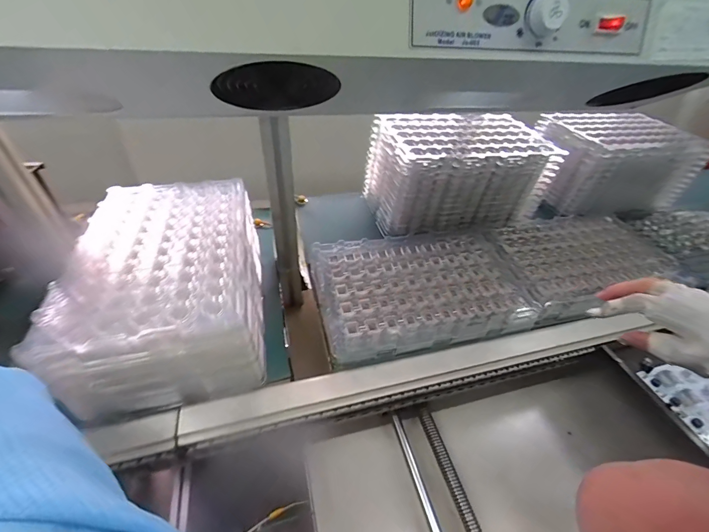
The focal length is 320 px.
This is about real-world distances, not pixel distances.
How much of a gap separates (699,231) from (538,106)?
655 mm

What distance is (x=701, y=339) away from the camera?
12.52 inches

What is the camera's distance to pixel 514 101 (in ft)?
1.313

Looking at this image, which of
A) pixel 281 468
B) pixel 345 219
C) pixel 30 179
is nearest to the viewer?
pixel 30 179

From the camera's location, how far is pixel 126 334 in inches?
12.91

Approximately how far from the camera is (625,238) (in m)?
0.668

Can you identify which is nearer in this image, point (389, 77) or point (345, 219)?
point (389, 77)

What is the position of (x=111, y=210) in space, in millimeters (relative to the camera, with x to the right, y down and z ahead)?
(-371, -86, 491)

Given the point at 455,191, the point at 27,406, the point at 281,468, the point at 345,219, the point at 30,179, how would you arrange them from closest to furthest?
the point at 27,406 → the point at 30,179 → the point at 455,191 → the point at 345,219 → the point at 281,468

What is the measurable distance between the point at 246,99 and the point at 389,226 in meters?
0.393

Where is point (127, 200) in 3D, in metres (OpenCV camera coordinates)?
(-0.363, -0.105, 0.514)

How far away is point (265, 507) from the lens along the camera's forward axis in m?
0.917

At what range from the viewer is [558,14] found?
0.262 m

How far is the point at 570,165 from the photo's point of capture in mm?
704

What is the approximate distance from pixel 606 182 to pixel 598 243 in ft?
0.618

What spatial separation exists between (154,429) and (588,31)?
616mm

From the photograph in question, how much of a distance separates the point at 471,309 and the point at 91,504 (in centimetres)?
46.8

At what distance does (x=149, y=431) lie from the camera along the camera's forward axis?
38.4 centimetres

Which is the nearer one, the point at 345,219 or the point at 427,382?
the point at 427,382

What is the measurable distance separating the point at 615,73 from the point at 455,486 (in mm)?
522

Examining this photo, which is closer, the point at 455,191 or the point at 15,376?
the point at 15,376

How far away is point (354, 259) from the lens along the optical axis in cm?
55.7

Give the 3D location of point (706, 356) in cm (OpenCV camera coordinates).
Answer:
(34.2, 8.8, 31.2)
